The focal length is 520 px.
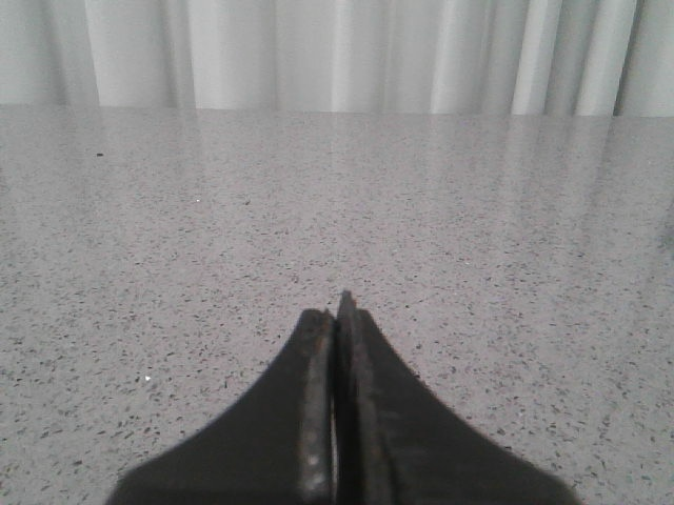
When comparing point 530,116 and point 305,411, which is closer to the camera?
point 305,411

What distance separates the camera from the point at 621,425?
19.7 cm

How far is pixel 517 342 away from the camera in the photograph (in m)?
0.242

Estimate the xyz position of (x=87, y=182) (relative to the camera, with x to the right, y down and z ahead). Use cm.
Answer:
(-20.6, -3.8, 42.8)

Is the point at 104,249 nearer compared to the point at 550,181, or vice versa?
the point at 104,249

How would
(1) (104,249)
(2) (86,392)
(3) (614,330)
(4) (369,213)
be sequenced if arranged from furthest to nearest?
(4) (369,213) > (1) (104,249) > (3) (614,330) > (2) (86,392)

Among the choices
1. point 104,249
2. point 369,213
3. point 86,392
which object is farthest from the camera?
point 369,213

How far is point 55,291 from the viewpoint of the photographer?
0.910ft

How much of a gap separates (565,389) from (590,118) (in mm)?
541

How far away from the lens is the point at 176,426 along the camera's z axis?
0.638ft

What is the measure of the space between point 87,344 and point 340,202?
21.0 cm

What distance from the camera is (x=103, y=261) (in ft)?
1.013

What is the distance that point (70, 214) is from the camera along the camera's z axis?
37.1 cm

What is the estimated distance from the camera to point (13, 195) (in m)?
0.403

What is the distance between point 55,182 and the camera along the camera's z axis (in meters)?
0.428

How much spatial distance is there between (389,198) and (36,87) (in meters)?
0.541

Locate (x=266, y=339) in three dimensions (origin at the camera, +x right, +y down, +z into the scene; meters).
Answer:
(-0.033, 0.052, 0.242)

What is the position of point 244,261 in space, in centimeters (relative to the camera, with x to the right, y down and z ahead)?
(-5.6, 1.9, 30.9)

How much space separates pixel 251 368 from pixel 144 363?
4.7 cm

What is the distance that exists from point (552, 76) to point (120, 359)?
628 mm

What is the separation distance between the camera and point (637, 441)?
0.626ft

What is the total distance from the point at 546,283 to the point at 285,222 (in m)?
0.172

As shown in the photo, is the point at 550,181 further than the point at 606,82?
No
